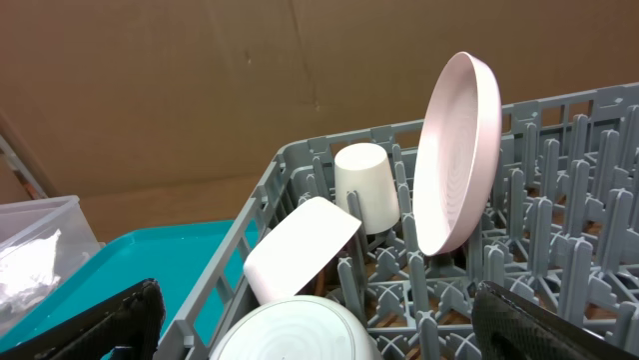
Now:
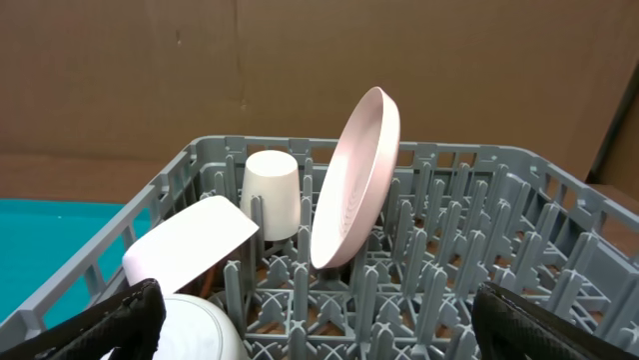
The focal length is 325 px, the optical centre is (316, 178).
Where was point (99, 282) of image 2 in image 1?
[228, 291]
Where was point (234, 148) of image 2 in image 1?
[318, 149]
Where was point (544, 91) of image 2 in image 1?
out of view
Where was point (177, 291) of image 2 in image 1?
[297, 293]
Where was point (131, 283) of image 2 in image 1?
[253, 289]
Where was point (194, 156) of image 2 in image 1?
[283, 164]
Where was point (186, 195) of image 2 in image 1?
[283, 202]
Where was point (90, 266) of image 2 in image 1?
[219, 278]
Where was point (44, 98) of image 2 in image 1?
[151, 139]
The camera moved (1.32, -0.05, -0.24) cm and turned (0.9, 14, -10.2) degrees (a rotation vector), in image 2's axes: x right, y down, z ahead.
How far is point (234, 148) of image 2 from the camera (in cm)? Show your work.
Match in image 1: (318, 149)
Lens distortion: small
With the camera's turn undone = (318, 149) rotated by (-0.9, -14, 10.2) degrees = (242, 147)
Shift in x = 242 − 234 = 8 px, too small to triangulate
Depth by eye ≈ 47.6 cm
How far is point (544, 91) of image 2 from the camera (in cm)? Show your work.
Match in image 1: out of view, so can't triangulate
Depth by eye ≈ 55.0 cm
